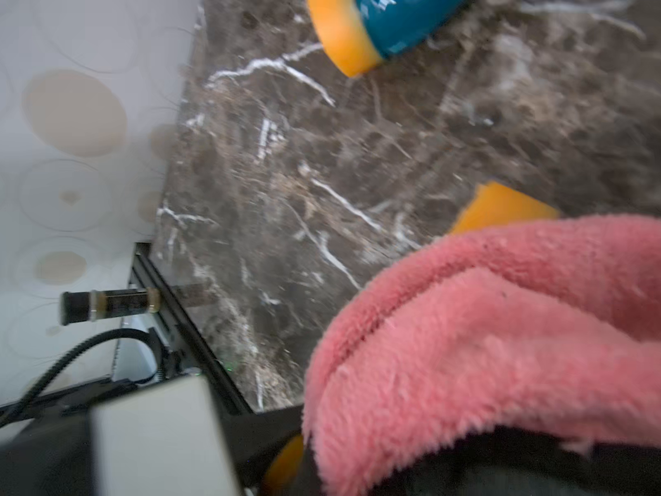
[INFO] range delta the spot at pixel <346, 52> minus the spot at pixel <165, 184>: -0.28m
